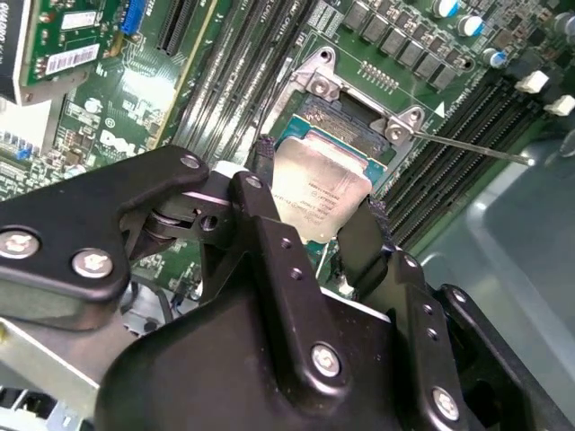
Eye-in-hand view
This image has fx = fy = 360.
Operator: Distance from camera to the surface at x=339, y=129 minus distance to the surface at x=354, y=398: what is it?
Robot: About 12.1 centimeters.
Operator: What's the camera depth reading for the cpu at x=314, y=180?
Robot: About 14.5 centimeters.
Operator: does the camera sit more than 6.7 centimeters from the surface at x=372, y=225
Yes or no?
Robot: Yes.
